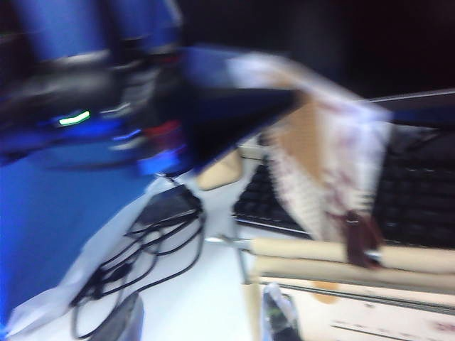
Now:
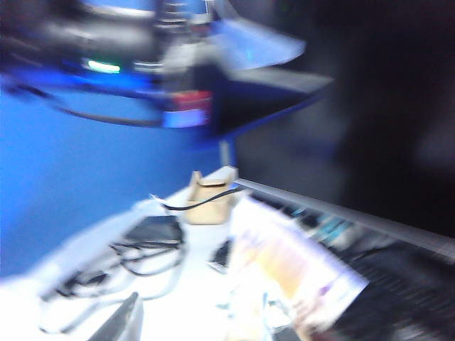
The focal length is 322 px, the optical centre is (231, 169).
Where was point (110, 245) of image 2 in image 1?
[126, 235]
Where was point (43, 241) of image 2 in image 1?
[57, 248]
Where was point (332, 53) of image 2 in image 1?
out of view
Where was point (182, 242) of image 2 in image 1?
[200, 210]
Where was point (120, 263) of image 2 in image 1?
[140, 248]
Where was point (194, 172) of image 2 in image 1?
hidden
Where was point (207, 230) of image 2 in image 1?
[224, 190]
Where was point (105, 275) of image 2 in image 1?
[127, 265]
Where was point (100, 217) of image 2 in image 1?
[110, 209]
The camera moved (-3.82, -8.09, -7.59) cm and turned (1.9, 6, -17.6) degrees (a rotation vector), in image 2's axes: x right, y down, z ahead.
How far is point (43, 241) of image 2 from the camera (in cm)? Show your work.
Same point in image 1: (57, 248)
Lens distortion: small
Corrected for the turn = (57, 248) rotated by (-1.9, -6, 17.6) degrees = (-9, 199)
Parallax in x = -9 − 43 = -52 px
Pixels from centre = -9 − 231 = -240 px
Depth = (focal length × move right − pixels from centre × move ahead) ÷ parallax = (322 × (-3.82) − (-240) × (-7.59)) ÷ (-52) = (-1230.04 − 1821.6) ÷ (-52) = -3051.64 ÷ (-52) = 58.7 cm
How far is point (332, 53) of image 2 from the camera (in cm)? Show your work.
Same point in image 1: out of view, so can't triangulate
Depth ≈ 35.6 cm
